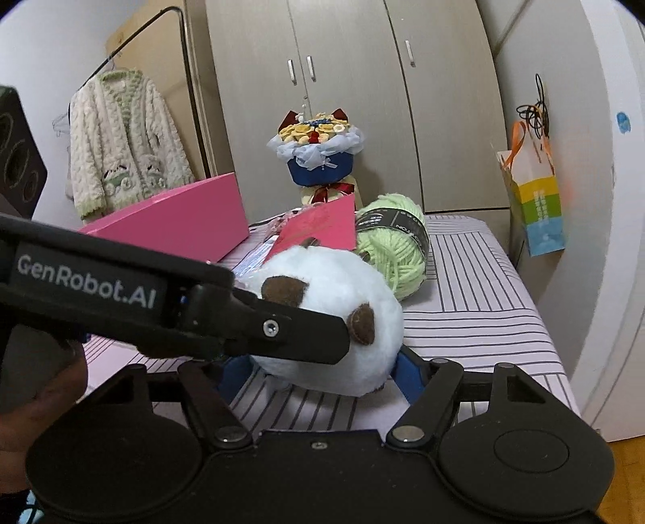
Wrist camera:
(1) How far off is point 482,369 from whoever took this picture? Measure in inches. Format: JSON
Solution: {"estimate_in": 6.2}
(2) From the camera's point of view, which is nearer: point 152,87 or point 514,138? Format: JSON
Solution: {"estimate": "point 514,138"}
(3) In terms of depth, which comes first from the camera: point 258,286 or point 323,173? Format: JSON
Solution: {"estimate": "point 258,286"}
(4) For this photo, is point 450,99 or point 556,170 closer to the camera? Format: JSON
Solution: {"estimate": "point 556,170"}
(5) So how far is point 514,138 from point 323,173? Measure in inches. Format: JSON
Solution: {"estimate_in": 20.7}
